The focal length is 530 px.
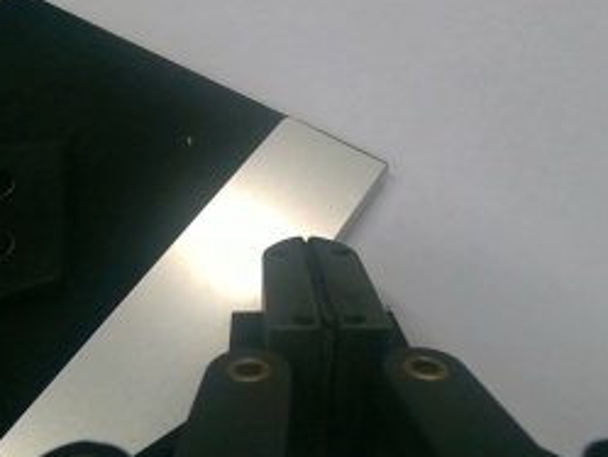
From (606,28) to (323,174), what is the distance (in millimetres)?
107

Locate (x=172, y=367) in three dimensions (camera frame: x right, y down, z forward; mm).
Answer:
(-24, 25, 94)

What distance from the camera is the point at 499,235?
12.8 centimetres

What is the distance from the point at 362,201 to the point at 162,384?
0.212 feet

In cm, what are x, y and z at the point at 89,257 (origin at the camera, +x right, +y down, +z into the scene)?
(-4.8, 0.6, 11.4)

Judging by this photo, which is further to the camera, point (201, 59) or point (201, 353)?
point (201, 59)

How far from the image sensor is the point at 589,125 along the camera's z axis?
149mm

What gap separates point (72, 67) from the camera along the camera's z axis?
0.145 meters

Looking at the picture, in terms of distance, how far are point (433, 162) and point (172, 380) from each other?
8.6 cm

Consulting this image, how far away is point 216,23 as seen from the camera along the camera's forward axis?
0.164 meters

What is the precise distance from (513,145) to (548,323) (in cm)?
5.0

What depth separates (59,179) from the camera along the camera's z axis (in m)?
0.122

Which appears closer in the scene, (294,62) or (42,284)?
(42,284)

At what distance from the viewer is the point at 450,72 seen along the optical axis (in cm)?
15.7

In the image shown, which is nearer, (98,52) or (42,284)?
(42,284)

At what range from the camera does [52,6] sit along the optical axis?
0.160 m

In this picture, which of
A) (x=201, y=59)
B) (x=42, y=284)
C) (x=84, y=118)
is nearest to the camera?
(x=42, y=284)

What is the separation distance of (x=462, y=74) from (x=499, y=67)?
0.012 meters

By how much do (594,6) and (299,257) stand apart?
14.7cm

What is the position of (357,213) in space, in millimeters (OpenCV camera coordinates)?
(12, -3, 128)

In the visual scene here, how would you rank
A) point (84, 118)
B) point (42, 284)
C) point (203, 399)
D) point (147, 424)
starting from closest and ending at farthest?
1. point (203, 399)
2. point (147, 424)
3. point (42, 284)
4. point (84, 118)

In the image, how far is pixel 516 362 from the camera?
0.112 meters

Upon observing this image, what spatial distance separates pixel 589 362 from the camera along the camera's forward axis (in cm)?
11.3
